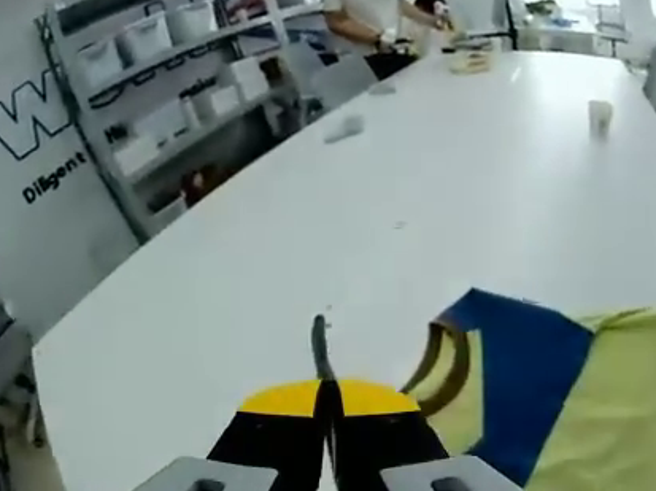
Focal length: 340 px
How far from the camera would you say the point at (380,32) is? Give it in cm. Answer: The depth is 138.8 centimetres.
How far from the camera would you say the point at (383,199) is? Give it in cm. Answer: The depth is 65.2 centimetres.
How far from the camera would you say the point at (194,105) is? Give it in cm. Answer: The depth is 207.4 centimetres.
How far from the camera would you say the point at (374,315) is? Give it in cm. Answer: The depth is 44.2 centimetres.
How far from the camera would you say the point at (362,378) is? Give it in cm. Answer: The depth is 37.1 centimetres.
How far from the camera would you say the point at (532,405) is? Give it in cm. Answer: The depth is 26.9 centimetres.
